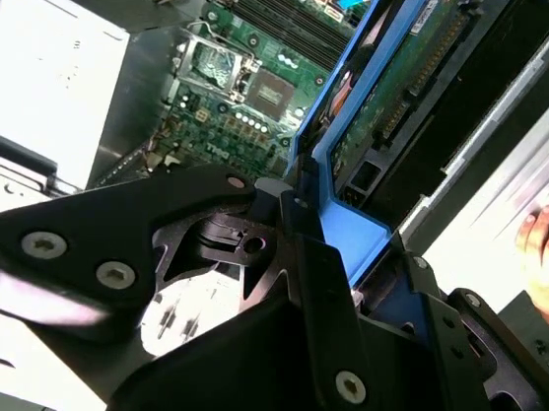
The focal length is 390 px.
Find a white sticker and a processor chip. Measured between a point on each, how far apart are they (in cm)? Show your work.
White sticker: pixel (432, 4), depth ≈ 12.9 cm
Processor chip: pixel (270, 93), depth ≈ 40.0 cm
Difference in the image plane ≈ 10.4 cm
Depth difference = 40.0 - 12.9 = 27.1 cm
Total distance = √(difference in the image plane² + depth difference²) = √(10.4² + 27.1²) = 29.0 cm
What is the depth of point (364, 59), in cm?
18.9
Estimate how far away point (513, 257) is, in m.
0.516
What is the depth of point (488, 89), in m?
0.116
